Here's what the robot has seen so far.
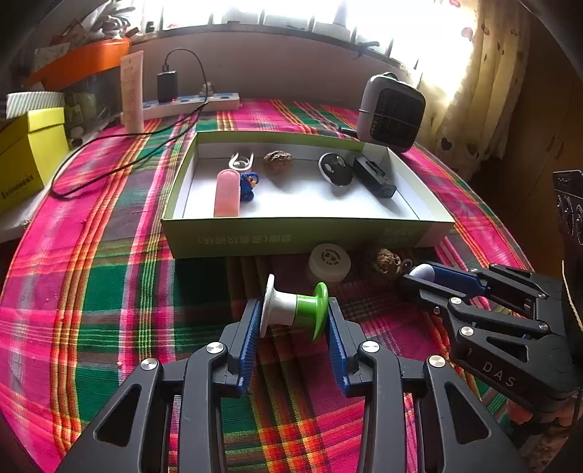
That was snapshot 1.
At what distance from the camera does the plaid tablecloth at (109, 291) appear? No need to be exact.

114 mm

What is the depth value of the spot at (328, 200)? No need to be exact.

210 mm

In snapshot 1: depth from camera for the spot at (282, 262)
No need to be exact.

155 mm

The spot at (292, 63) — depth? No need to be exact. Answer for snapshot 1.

464 mm

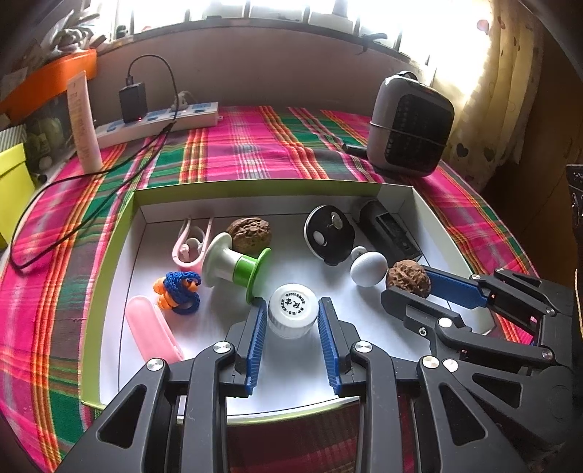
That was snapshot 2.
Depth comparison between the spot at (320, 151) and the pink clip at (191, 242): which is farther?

the spot at (320, 151)

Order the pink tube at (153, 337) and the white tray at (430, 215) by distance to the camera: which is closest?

the pink tube

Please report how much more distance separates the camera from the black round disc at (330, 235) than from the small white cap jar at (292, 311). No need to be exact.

38 mm

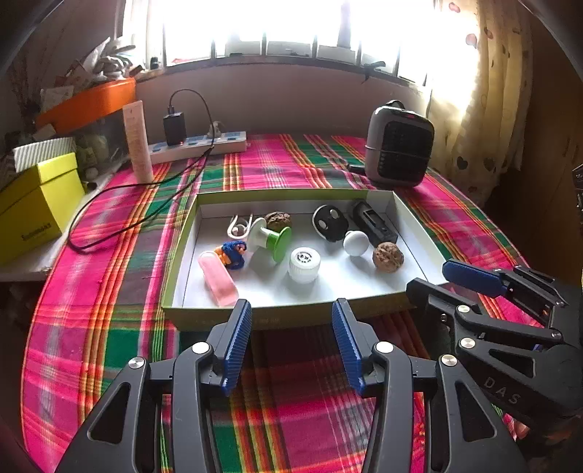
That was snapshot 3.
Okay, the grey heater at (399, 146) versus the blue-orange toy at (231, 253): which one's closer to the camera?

the blue-orange toy

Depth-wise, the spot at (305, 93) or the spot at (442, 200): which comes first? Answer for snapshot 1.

the spot at (442, 200)

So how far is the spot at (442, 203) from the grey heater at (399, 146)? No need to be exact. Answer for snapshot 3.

134 mm

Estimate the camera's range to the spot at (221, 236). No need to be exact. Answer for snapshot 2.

119 mm

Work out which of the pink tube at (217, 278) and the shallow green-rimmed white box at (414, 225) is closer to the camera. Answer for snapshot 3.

the pink tube

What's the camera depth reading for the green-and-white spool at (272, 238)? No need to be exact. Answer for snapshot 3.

195 mm

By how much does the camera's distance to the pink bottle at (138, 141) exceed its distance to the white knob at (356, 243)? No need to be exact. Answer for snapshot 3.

55 mm

